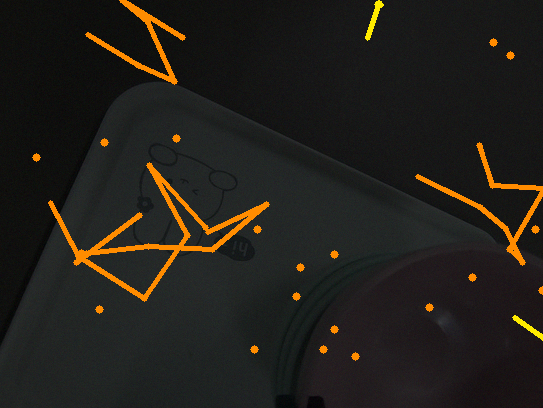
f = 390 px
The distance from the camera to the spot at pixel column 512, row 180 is 32.3 centimetres.
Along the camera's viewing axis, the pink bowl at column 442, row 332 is 22.3 centimetres out.
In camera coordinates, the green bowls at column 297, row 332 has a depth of 23.5 centimetres.
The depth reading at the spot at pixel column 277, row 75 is 27.2 centimetres.
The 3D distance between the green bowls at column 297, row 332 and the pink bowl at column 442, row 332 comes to 8.2 centimetres.
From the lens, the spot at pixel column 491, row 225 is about 31.7 centimetres away.
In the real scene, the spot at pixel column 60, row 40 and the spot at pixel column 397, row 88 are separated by 23.0 centimetres, point to point.
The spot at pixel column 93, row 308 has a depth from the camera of 23.7 centimetres.
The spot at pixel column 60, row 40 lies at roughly 23.7 centimetres from the camera.
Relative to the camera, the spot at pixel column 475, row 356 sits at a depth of 21.9 centimetres.
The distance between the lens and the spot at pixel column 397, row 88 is 29.6 centimetres.
